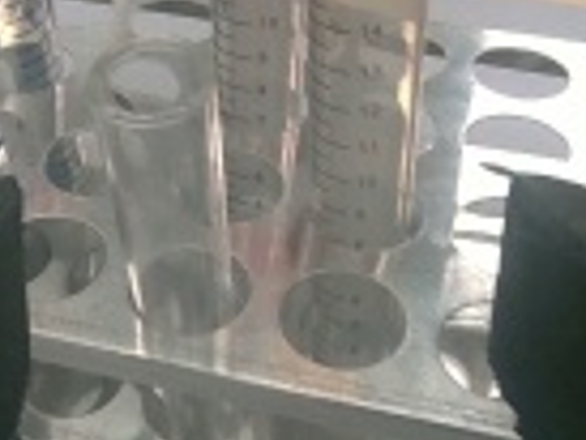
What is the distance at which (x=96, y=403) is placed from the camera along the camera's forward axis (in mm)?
152

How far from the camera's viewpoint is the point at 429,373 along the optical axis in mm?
131

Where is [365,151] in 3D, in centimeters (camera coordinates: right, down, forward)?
(1.0, -1.0, 13.8)

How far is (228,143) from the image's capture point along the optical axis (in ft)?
0.537

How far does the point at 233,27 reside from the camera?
159 millimetres

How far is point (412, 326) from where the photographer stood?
0.450 ft

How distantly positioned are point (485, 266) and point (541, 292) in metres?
0.050

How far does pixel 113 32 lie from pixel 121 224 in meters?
0.060

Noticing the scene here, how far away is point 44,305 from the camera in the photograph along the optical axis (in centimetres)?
13.5

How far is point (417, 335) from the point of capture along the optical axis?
13.6 cm

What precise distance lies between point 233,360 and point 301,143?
0.158ft

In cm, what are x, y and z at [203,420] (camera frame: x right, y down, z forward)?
(-1.5, 3.2, 14.7)

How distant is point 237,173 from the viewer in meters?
0.158

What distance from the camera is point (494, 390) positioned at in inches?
5.12

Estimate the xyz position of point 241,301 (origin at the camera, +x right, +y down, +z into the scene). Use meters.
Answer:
(-0.008, 0.012, 0.139)
